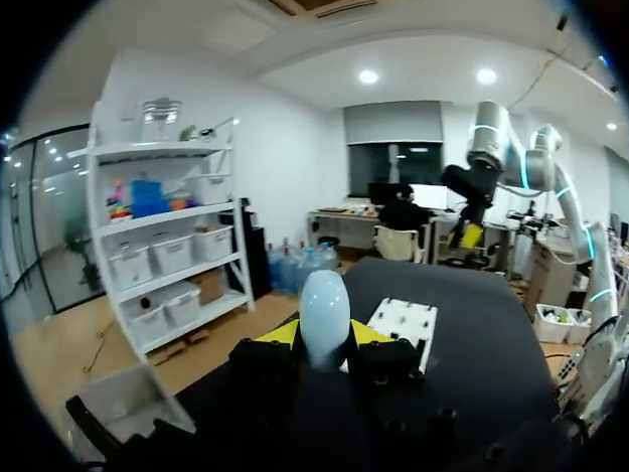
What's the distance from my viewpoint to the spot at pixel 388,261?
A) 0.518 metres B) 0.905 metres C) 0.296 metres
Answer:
B) 0.905 metres
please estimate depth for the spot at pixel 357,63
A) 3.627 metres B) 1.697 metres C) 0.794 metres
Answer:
B) 1.697 metres
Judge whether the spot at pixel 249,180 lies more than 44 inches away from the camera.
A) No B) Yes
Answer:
B) Yes
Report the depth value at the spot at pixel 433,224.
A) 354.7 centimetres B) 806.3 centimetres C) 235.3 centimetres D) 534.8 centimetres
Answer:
C) 235.3 centimetres
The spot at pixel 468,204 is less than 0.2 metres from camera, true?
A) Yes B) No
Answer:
B) No
